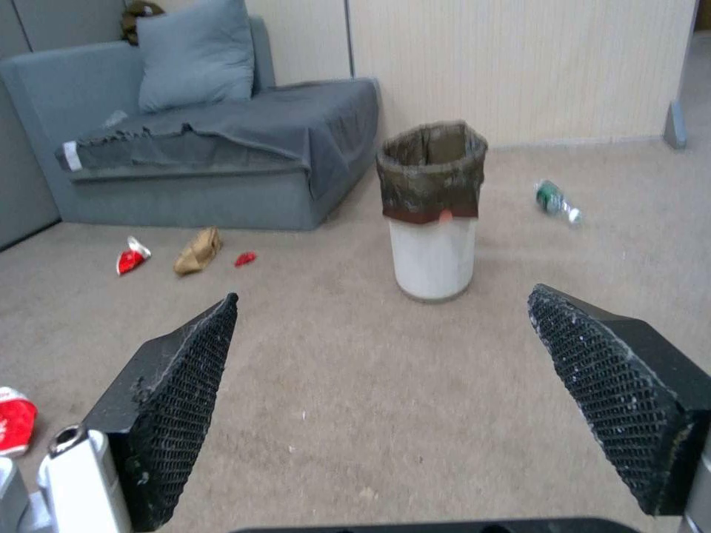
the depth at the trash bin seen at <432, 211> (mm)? 711 mm
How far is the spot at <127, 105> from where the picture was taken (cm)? 169.0 cm
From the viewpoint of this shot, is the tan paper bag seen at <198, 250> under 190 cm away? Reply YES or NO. YES
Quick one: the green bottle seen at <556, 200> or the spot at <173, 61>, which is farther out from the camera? the spot at <173, 61>
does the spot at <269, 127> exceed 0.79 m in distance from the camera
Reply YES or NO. YES
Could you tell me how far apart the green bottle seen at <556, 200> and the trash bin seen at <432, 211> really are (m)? 0.519 m
